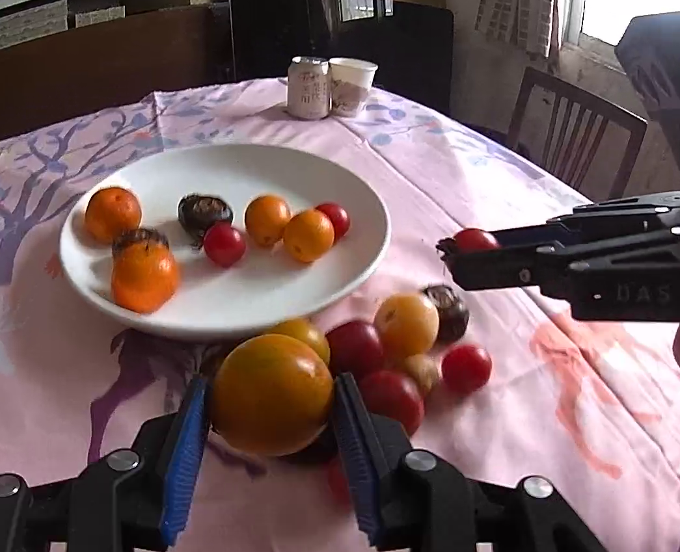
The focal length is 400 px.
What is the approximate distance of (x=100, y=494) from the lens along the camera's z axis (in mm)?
57

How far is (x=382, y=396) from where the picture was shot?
184 mm

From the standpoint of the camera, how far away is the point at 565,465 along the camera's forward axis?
192 millimetres

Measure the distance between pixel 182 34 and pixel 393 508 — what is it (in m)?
1.324

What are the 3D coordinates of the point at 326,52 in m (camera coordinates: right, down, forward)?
(-0.019, -0.766, 1.228)

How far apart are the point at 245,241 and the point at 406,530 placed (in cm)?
27.0

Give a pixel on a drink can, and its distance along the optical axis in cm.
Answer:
(309,88), 53.6 cm

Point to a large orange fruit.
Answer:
(271, 393)

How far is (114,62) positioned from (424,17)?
1.167m

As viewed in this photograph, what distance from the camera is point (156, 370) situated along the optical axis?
213 millimetres

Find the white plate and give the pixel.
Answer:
[341, 274]

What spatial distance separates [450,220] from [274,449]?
0.319 m

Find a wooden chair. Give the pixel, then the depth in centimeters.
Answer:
(576, 131), 83.5 centimeters

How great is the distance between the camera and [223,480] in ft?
0.565

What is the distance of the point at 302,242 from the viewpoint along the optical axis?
28.1 cm

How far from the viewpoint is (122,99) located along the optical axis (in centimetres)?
100.6

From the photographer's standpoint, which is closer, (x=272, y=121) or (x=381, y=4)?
(x=272, y=121)

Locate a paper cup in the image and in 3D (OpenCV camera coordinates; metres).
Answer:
(353, 86), at (0.028, -0.284, 0.554)

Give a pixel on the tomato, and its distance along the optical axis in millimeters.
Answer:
(475,238), 194 millimeters

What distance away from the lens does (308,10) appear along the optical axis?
3.649ft

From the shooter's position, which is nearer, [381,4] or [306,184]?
[306,184]

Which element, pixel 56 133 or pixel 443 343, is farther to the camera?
pixel 56 133

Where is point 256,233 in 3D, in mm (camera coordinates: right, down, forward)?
(-62, -32, 293)
